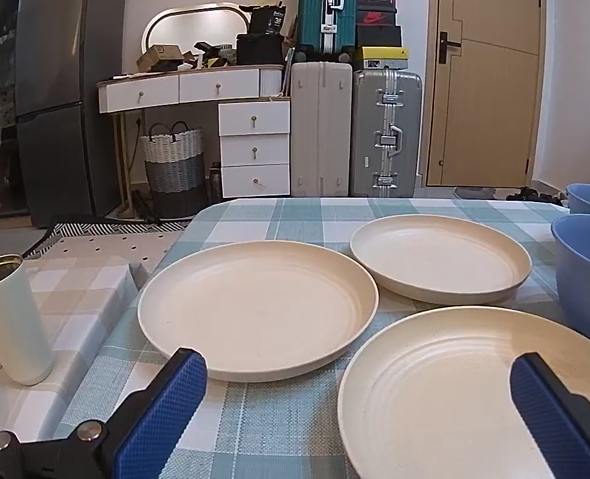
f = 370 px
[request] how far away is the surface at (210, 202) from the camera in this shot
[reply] 2.42 meters
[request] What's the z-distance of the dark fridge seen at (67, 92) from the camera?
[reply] 1.77 meters
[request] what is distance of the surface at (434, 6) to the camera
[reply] 2.38 meters
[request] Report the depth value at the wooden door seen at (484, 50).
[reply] 2.51 meters
